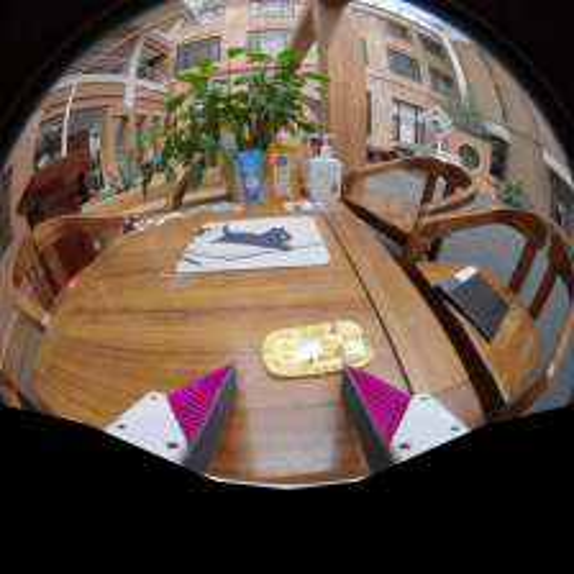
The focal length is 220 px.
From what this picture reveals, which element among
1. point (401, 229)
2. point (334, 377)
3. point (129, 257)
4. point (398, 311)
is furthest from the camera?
point (401, 229)

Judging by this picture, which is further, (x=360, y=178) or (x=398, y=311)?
(x=360, y=178)

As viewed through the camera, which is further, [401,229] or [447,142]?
[447,142]

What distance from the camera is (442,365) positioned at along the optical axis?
188 millimetres

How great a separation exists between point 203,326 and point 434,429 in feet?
0.820

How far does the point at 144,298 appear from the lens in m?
0.295

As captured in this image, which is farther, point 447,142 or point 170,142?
point 447,142

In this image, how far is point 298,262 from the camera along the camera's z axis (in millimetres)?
353

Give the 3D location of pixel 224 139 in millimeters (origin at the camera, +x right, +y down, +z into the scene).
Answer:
(-243, -565, 703)

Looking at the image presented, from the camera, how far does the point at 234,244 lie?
40.8 centimetres

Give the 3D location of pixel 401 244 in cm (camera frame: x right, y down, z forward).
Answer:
(48.8, -17.9, 86.5)

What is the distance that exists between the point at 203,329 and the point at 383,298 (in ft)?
0.758

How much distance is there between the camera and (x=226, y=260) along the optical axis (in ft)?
1.205

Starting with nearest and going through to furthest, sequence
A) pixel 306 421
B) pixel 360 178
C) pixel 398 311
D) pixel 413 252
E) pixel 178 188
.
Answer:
pixel 306 421, pixel 398 311, pixel 413 252, pixel 178 188, pixel 360 178

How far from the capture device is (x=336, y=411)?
0.553 ft

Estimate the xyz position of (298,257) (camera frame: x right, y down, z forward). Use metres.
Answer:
(0.018, -0.047, 0.367)

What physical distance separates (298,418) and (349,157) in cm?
176.4

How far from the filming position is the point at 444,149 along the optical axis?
13.923 ft

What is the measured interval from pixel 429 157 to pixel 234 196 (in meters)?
1.224

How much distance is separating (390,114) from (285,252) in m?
8.223

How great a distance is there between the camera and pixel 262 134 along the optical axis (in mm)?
861

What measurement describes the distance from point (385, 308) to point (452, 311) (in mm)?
373

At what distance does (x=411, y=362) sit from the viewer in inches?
7.78
